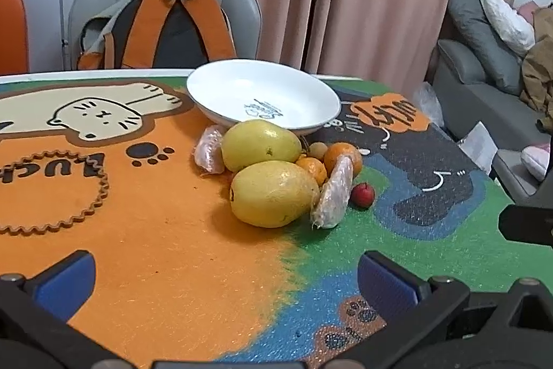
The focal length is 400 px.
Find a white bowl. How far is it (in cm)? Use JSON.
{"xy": [233, 90], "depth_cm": 57.8}
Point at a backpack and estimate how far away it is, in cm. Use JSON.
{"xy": [168, 30], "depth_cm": 86.3}
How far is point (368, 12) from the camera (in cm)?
177.6
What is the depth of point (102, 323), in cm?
26.5
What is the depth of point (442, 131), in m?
0.583
